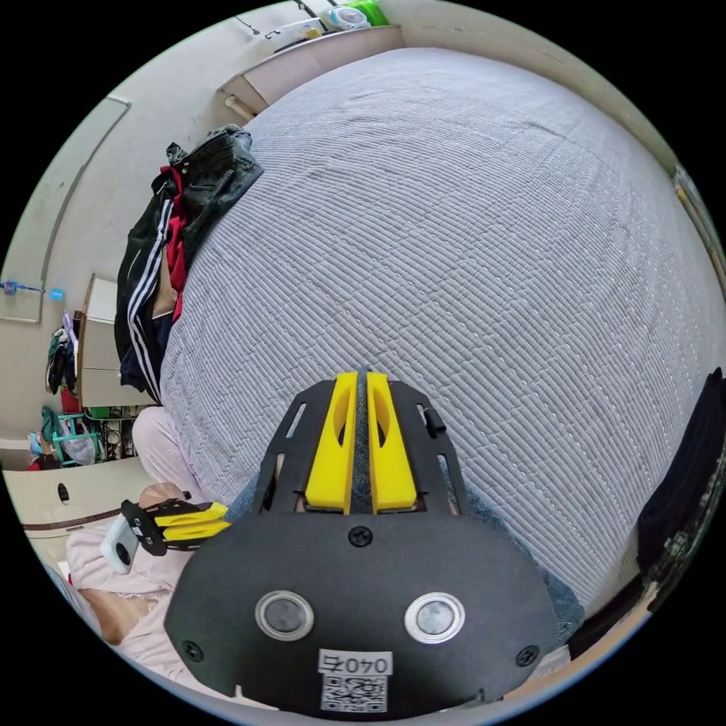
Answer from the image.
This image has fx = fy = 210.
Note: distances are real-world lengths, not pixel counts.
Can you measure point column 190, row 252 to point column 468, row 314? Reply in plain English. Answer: Point column 468, row 314 lies at a distance from point column 190, row 252 of about 22.3 inches.
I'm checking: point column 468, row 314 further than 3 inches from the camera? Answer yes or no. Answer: yes
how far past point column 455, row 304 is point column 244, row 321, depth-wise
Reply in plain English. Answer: Point column 244, row 321 is more remote from the camera than point column 455, row 304 by 3.1 inches.
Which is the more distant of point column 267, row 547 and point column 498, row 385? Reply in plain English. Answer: Ranking point column 267, row 547 and point column 498, row 385 by depth, the farther comes out as point column 498, row 385.
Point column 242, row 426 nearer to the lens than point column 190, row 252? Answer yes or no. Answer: yes
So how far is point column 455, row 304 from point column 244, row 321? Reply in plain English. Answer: Straight-line distance, point column 455, row 304 to point column 244, row 321: 11.5 inches.
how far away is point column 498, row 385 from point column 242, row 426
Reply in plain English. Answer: The actual distance between point column 242, row 426 and point column 498, row 385 is close to 13.2 inches.
